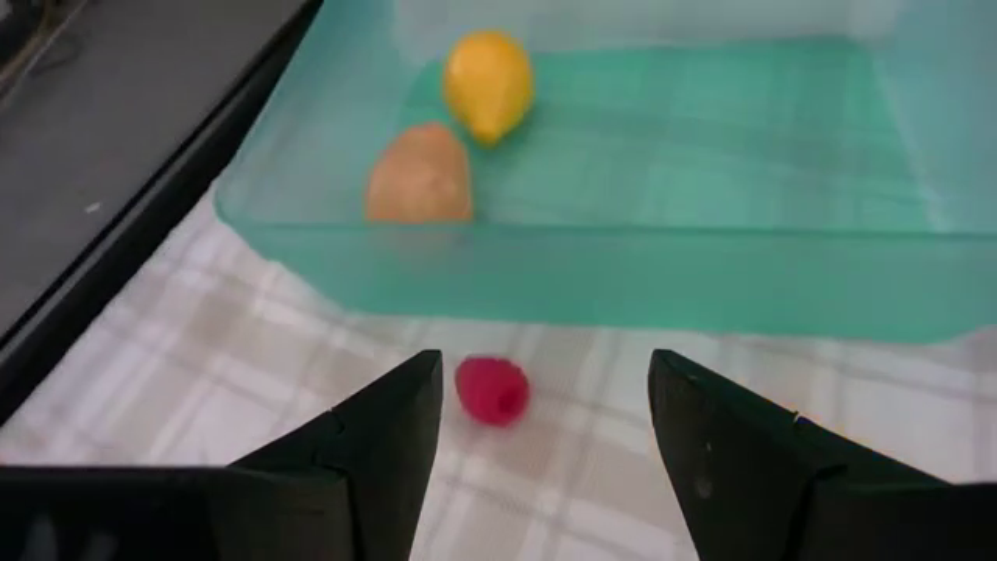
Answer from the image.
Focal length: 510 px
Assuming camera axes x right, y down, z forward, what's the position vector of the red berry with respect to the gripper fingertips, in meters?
[-0.013, 0.014, 0.059]
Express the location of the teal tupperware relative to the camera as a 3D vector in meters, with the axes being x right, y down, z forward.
[0.097, -0.042, 0.210]
